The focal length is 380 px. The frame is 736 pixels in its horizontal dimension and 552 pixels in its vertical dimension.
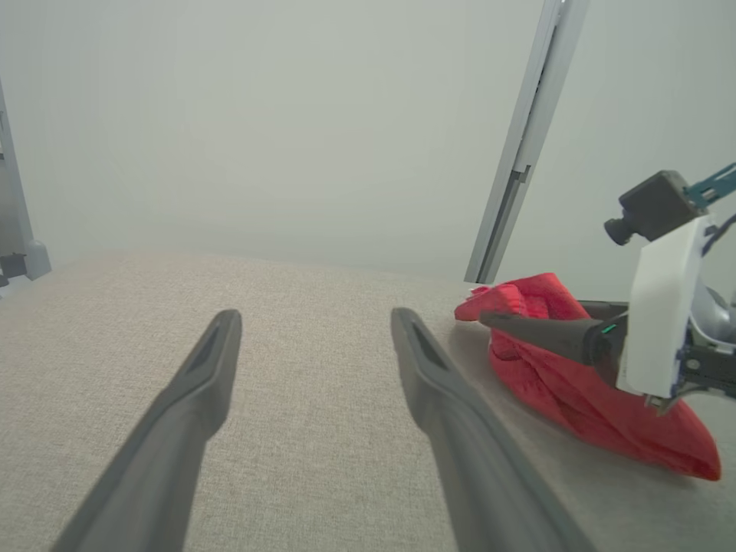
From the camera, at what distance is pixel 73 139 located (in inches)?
25.36

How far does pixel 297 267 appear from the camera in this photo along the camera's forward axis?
492 millimetres

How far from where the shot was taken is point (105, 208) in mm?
707

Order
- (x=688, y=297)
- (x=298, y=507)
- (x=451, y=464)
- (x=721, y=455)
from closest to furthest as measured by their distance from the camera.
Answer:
(x=451, y=464) < (x=688, y=297) < (x=298, y=507) < (x=721, y=455)

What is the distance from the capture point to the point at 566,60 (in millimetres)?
723

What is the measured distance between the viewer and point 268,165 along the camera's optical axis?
0.716 metres

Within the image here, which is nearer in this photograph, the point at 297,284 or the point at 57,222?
the point at 297,284

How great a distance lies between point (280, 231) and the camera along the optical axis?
767 millimetres

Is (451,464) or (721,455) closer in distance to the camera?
(451,464)

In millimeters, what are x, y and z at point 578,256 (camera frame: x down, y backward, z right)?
(-40, -861, 444)

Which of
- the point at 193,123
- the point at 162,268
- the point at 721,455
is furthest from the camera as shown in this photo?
the point at 193,123

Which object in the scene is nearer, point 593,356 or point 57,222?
point 593,356

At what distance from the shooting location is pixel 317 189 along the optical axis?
2.444 feet

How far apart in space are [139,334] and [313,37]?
22.94 inches

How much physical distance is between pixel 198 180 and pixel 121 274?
1.179 ft

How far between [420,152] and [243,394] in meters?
0.609

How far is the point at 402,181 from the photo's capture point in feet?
2.491

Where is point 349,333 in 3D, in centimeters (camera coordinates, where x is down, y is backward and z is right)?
(5.5, -35.3, -1.8)

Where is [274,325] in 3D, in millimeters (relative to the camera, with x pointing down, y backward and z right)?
(47, -348, -89)

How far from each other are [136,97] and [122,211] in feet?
0.730

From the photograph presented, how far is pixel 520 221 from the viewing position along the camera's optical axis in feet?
2.713

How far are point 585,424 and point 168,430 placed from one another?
29.8cm

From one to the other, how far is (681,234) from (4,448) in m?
0.387
